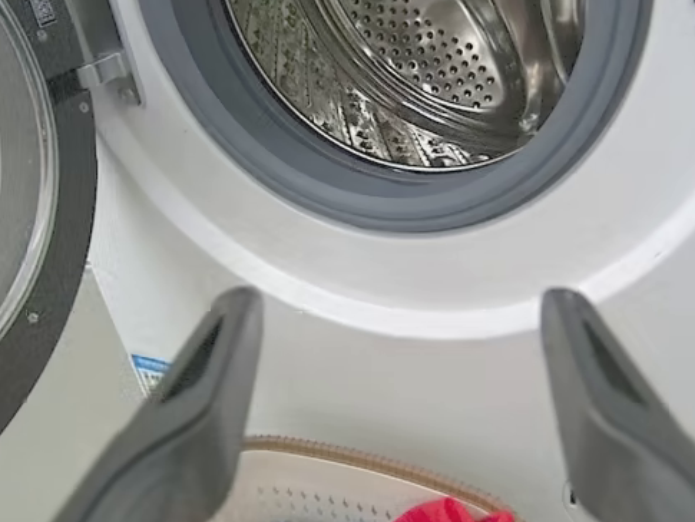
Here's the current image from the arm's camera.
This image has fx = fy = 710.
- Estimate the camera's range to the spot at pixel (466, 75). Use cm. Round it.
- 81 centimetres.
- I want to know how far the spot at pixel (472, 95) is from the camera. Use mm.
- 817 millimetres.
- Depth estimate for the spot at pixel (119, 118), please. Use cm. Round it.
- 57 centimetres.
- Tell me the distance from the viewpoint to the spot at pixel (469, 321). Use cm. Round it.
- 51 centimetres.
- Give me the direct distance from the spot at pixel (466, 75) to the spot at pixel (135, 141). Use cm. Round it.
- 40 centimetres.
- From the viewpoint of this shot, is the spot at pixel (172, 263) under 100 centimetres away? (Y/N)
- Y.
